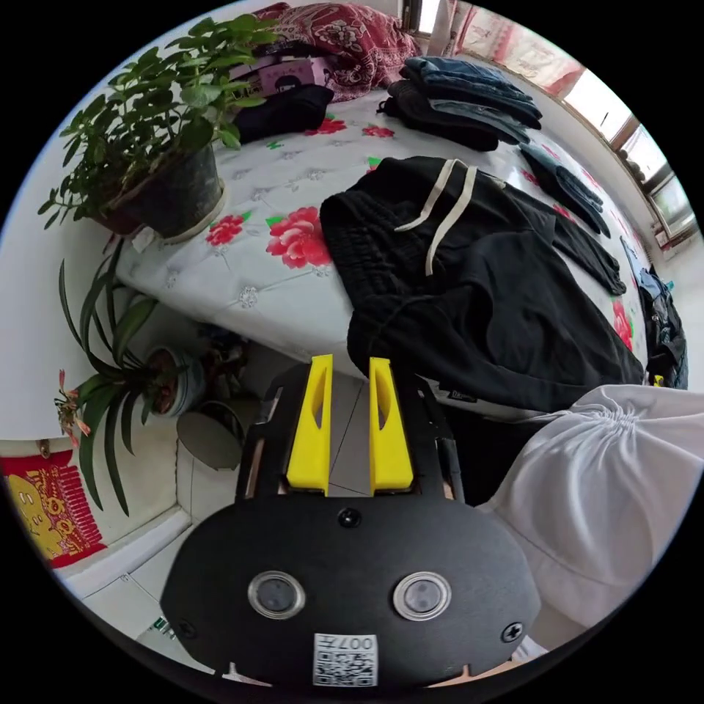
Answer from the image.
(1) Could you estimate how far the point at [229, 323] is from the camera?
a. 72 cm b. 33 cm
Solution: b. 33 cm
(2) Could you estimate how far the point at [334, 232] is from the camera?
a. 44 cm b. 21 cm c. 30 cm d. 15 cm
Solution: c. 30 cm
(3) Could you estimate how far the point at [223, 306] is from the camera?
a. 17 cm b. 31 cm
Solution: b. 31 cm
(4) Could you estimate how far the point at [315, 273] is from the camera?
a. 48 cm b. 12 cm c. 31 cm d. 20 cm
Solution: c. 31 cm
